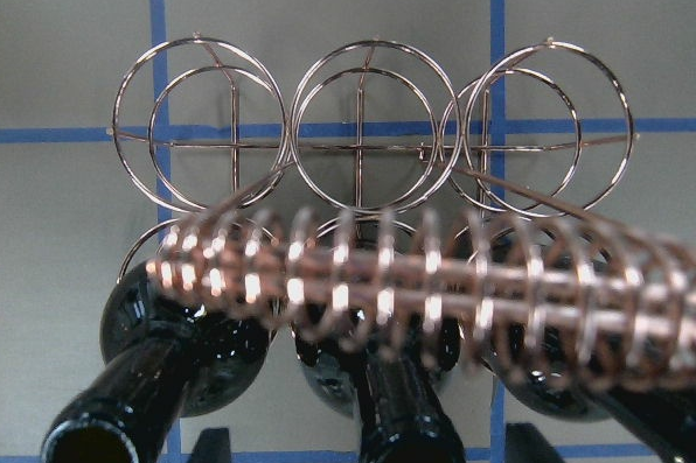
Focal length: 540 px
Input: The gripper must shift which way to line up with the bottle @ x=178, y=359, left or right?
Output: left
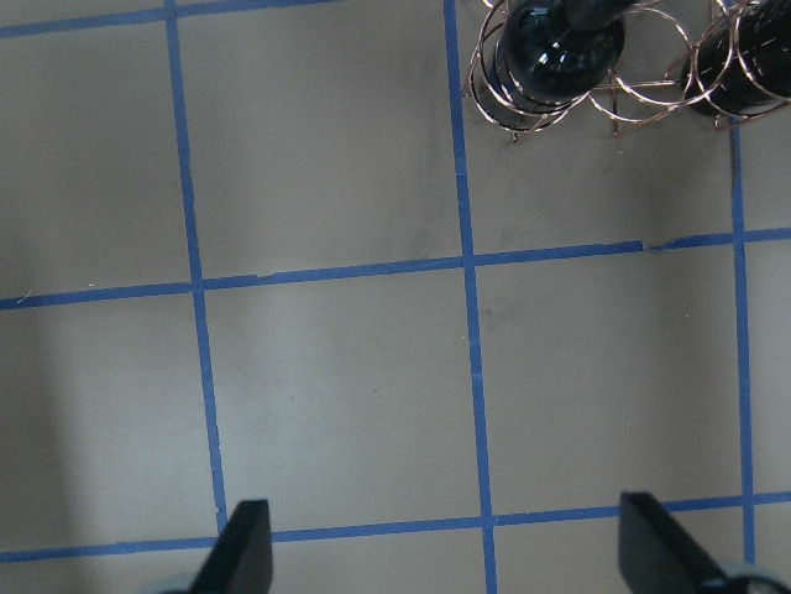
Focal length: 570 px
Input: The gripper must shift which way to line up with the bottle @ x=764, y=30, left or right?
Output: right
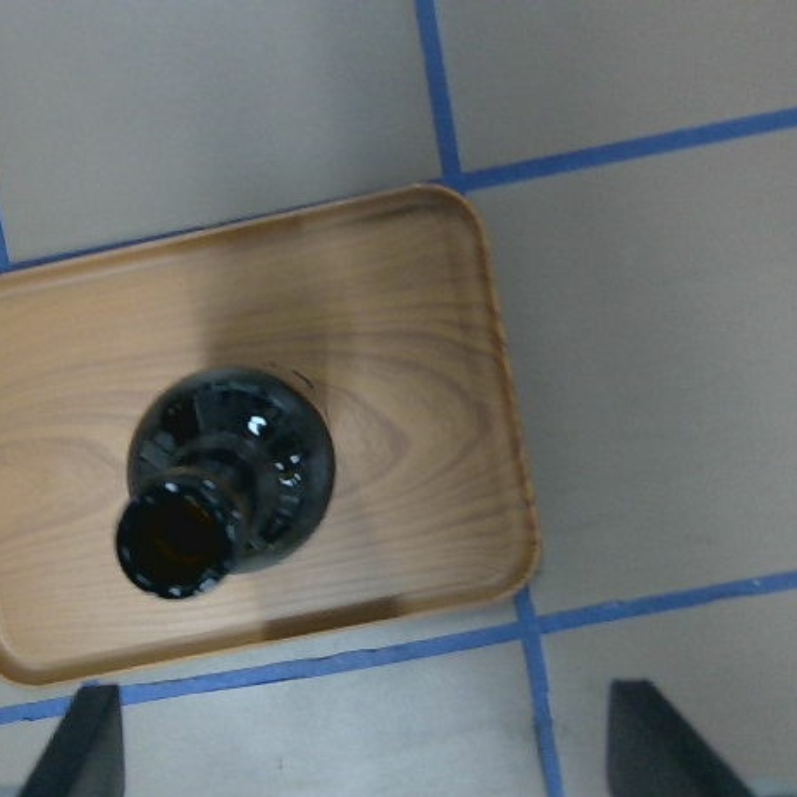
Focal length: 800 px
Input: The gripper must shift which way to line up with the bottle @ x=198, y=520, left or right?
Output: left
